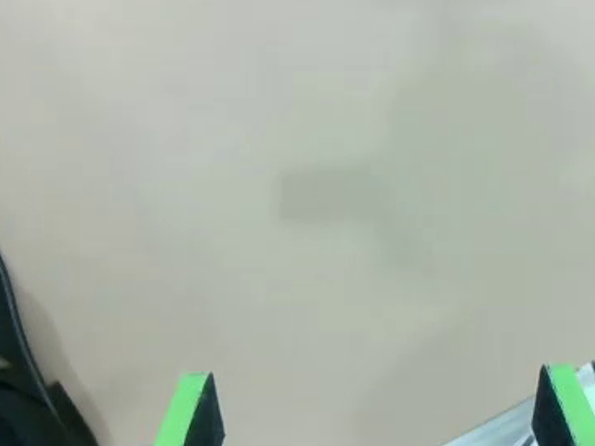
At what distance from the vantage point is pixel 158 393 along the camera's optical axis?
36.1 cm

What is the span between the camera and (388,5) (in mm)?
308

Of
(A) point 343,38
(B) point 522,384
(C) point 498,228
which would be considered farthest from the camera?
(B) point 522,384

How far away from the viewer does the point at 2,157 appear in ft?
1.085

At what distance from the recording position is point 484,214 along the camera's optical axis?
33.2cm

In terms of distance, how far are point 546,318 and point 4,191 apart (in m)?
0.345

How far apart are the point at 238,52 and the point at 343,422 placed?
0.763ft

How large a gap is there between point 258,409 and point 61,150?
0.198 metres

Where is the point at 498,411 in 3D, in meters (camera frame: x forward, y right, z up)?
(0.360, 0.129, -0.124)

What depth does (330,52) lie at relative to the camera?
31.5 centimetres

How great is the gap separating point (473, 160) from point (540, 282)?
0.290 feet

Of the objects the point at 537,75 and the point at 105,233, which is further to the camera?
the point at 105,233

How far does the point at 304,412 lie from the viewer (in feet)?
1.187

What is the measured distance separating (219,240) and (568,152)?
0.690ft

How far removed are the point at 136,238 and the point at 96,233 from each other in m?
0.025

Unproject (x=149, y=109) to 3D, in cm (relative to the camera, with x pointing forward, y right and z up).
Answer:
(32.3, -8.4, 6.3)

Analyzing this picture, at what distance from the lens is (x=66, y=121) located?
32.5 centimetres

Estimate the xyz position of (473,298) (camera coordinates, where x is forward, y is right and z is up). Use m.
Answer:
(0.343, 0.105, -0.046)

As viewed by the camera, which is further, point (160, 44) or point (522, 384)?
point (522, 384)

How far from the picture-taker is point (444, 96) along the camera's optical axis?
31.8 centimetres

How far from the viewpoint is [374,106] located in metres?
0.320

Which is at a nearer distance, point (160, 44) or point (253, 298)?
point (160, 44)

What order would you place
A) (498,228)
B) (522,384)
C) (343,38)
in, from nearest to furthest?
1. (343,38)
2. (498,228)
3. (522,384)
